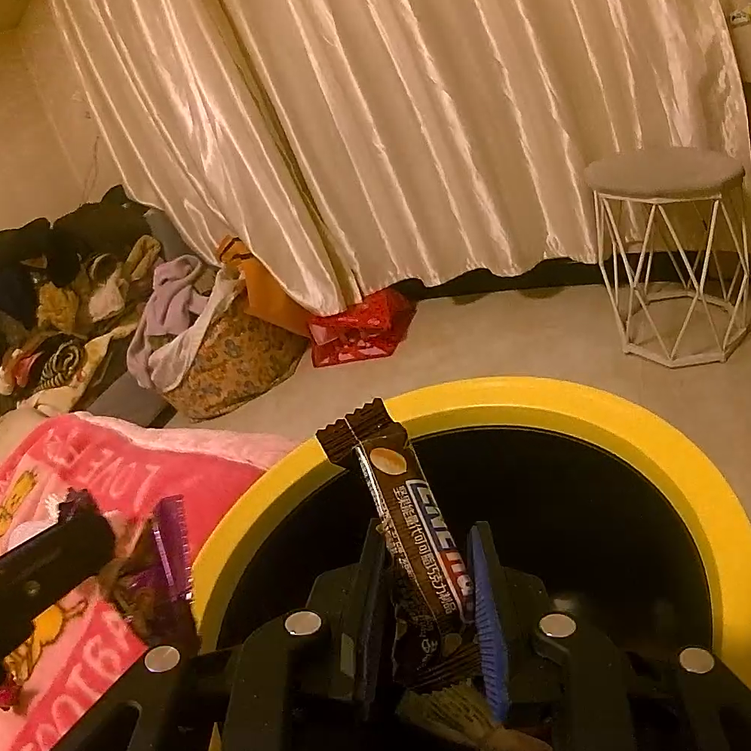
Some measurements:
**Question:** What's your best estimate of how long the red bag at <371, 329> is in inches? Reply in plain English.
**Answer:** The length of the red bag at <371, 329> is about 14 in.

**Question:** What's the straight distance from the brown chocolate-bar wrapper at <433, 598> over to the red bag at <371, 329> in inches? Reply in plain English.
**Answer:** Going straight from the brown chocolate-bar wrapper at <433, 598> to the red bag at <371, 329> covers 56 in.

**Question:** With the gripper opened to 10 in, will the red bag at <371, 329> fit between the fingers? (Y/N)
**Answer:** Y

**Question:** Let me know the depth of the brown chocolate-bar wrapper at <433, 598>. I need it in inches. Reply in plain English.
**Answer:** The brown chocolate-bar wrapper at <433, 598> has a depth from the camera of 4 in.

